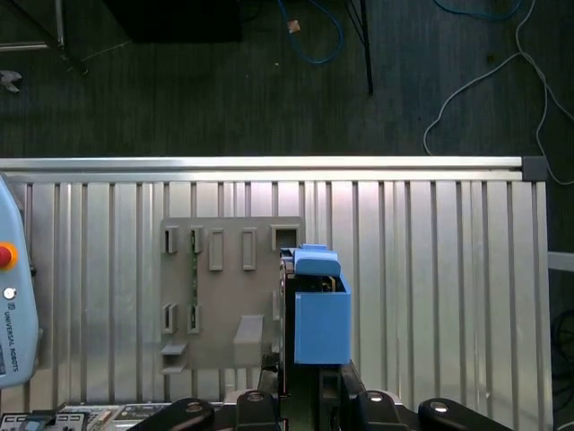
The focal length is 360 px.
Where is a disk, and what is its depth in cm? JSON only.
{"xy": [315, 310], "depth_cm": 11.9}
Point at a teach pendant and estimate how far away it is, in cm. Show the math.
Location: (14, 304)
Edges: (19, 212), (19, 384)
Span in the image = 384 - 212 = 172 px
Real span: about 22.8 cm
Depth = focal length * real span / span in the image = 360 * 22.8 / 172 = 47.7 cm
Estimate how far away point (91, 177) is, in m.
0.512
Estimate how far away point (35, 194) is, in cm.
50.8
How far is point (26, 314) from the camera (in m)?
0.465
